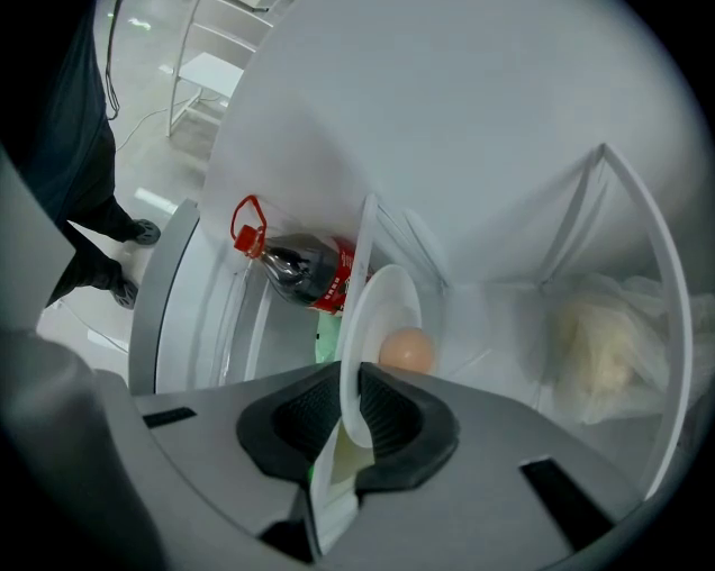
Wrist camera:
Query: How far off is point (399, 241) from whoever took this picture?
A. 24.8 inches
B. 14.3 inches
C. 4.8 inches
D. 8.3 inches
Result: D. 8.3 inches
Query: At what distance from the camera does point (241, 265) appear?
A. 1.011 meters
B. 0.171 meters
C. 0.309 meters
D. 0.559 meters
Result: C. 0.309 meters
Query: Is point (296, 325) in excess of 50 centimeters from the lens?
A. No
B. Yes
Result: A. No
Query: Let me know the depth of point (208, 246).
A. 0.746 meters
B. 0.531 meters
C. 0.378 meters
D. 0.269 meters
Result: D. 0.269 meters
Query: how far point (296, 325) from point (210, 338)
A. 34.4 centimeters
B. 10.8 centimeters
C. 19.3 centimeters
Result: C. 19.3 centimeters
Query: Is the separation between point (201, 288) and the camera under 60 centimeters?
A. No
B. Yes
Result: B. Yes
